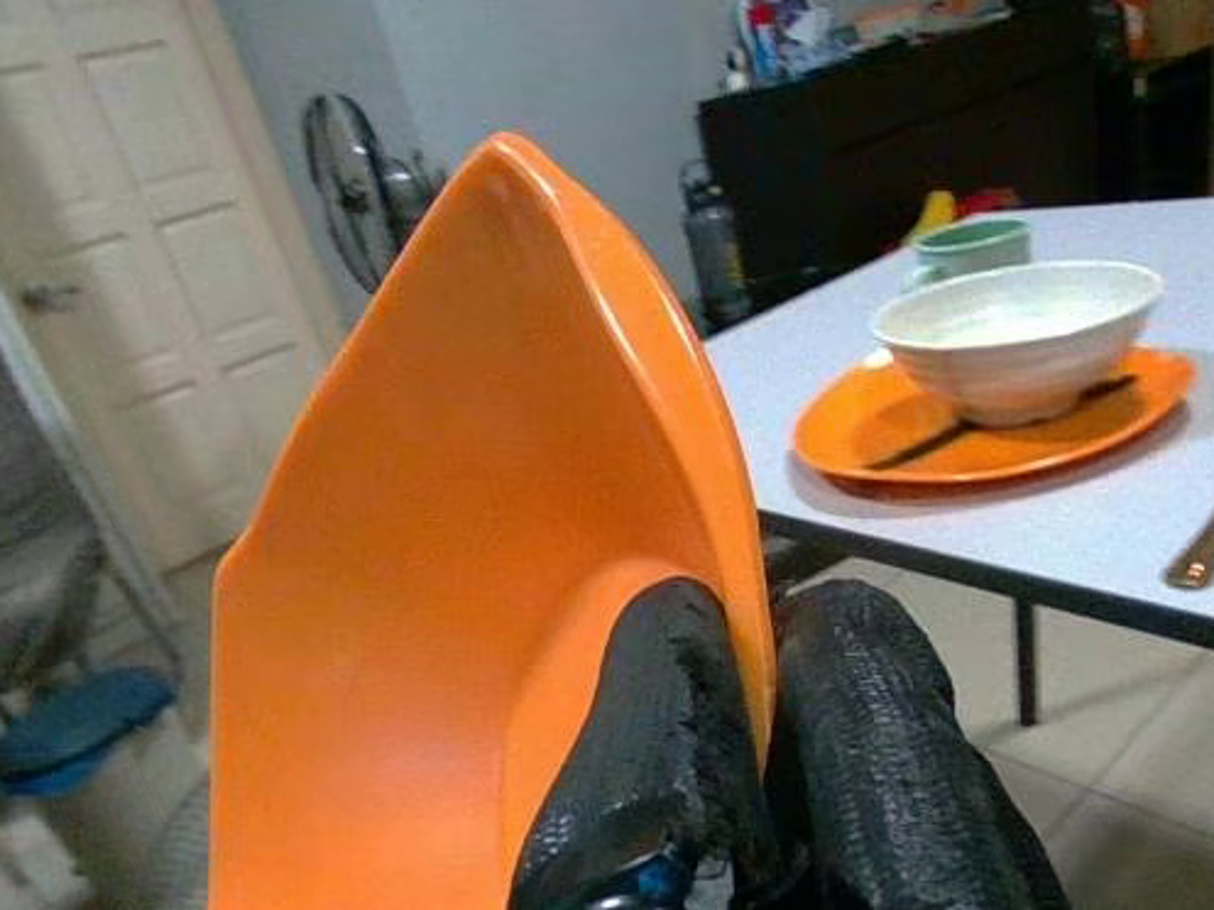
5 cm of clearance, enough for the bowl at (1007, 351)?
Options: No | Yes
No
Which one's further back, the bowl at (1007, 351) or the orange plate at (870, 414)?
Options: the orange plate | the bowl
the orange plate
